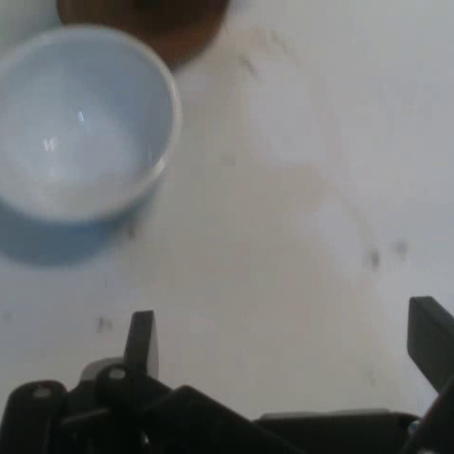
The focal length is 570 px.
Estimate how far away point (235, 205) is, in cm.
43.3
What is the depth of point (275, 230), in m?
0.423
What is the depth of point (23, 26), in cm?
50.9
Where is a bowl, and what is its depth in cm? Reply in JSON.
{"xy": [76, 122], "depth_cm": 45.4}
